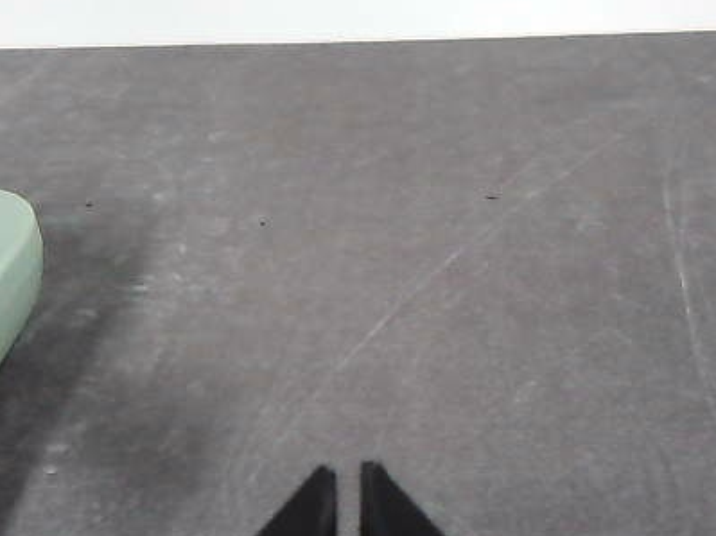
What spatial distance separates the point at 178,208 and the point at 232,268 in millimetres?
74

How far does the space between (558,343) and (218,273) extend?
0.533 feet

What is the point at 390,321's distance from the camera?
0.352 metres

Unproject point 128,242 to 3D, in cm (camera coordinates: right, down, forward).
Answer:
(-11.8, -1.3, 41.4)

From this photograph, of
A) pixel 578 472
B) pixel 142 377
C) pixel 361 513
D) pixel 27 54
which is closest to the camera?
pixel 361 513

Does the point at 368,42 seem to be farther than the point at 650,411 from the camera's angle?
Yes

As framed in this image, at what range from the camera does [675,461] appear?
280 mm

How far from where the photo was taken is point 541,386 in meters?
0.314

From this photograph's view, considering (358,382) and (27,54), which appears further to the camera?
(27,54)

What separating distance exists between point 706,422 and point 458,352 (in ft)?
0.313

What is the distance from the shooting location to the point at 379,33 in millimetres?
691

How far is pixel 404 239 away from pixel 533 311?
8.4 cm

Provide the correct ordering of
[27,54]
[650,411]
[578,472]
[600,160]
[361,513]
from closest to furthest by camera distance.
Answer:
[361,513], [578,472], [650,411], [600,160], [27,54]

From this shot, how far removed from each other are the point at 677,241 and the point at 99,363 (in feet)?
0.916

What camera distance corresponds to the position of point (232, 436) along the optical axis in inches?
11.58

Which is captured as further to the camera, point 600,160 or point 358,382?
point 600,160

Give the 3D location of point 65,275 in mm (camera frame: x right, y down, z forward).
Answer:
(-141, 4, 390)

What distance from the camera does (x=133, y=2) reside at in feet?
2.244

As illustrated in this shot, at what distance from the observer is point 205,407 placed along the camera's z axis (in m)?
0.307

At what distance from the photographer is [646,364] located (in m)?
0.324

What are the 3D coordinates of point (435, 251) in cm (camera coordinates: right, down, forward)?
(3.8, -0.8, 40.1)

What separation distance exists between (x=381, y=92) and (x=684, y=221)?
24.9 cm

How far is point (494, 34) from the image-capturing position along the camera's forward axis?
0.690 meters
